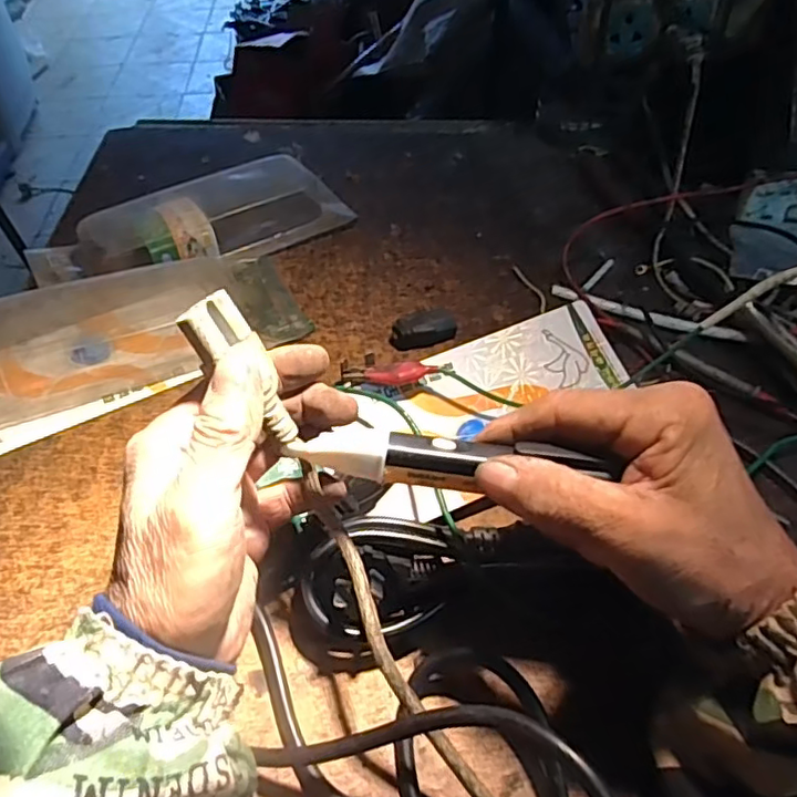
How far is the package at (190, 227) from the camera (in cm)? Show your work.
Opposite edges: (32, 277), (328, 187)
Real span: about 23.8 cm
Span in pixels = sqrt((328 - 32)^2 + (277 - 187)^2) = 309 px
Focal length: about 660 px
Distance = focal length * real span / span in pixels = 660 * 23.8 / 309 = 50.8 cm
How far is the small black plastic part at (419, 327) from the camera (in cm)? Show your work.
Opposite edges: (389, 338), (457, 324)
Real span: about 4.8 cm
Span in pixels = sqrt((457 - 389)^2 + (338 - 324)^2) = 69 px
Distance = focal length * real span / span in pixels = 660 * 4.8 / 69 = 45.9 cm
